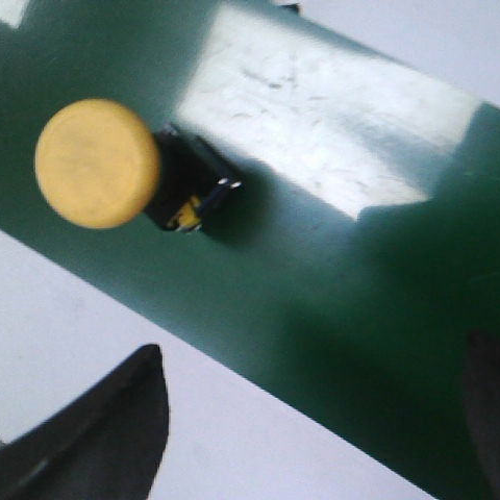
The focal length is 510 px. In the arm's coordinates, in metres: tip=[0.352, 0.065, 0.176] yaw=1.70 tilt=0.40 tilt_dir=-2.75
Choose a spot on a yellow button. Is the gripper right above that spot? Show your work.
Yellow button: at (96, 155)
Going straight down, the gripper lands at: (346, 323)
Offset right in the image ≈ -0.065 m
Offset up in the image ≈ 0.058 m
Image right, in the arm's axes = (cos(yaw), sin(yaw)) = (cos(1.70), sin(1.70)) = (-0.129, 0.992)
Image up, in the arm's axes = (-sin(yaw), cos(yaw)) = (-0.992, -0.129)
Move = offset right · image right + offset up · image up = -0.065 · (-0.129, 0.992) + 0.058 · (-0.992, -0.129) = (-0.049, -0.072) m
New position = tip + move = (0.352, 0.065) + (-0.049, -0.072) = (0.303, -0.007) m
Distance to move = √((-0.049)² + (-0.072)²) = 0.087 m
Lined up (within 0.02 m)? 0.087 ≥ 0.02, so no
